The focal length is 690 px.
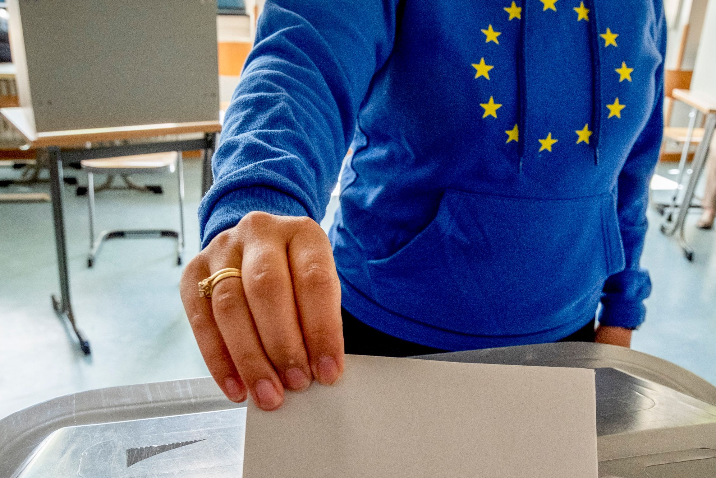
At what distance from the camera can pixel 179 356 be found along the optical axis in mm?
2623

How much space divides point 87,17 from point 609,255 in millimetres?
1979

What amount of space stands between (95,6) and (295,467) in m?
2.28

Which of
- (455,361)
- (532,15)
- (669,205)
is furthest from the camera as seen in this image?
(669,205)

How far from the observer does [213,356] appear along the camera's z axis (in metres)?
0.43

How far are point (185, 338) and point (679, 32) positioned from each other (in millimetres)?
4892

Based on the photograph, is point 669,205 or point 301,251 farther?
point 669,205

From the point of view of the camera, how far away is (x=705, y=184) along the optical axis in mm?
4638

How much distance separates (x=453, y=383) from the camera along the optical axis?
44 centimetres

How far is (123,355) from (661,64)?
221 cm

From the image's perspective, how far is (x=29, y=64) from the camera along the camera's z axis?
2.35m

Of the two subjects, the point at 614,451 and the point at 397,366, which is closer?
the point at 397,366

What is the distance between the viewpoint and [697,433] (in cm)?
60

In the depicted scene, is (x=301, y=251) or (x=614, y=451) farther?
(x=614, y=451)

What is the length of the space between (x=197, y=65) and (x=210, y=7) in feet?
0.65

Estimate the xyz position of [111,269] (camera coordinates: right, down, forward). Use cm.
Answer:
(-115, 15, 341)

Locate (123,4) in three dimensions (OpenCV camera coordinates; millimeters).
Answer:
(-742, -748, 2392)

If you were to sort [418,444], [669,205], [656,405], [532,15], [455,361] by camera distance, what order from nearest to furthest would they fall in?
1. [418,444]
2. [455,361]
3. [656,405]
4. [532,15]
5. [669,205]

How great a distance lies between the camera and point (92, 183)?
3.83 m

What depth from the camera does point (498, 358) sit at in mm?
740

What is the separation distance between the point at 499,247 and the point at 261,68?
1.22 feet

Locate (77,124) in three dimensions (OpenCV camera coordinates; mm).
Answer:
(-922, -374, 2467)

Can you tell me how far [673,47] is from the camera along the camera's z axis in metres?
5.73
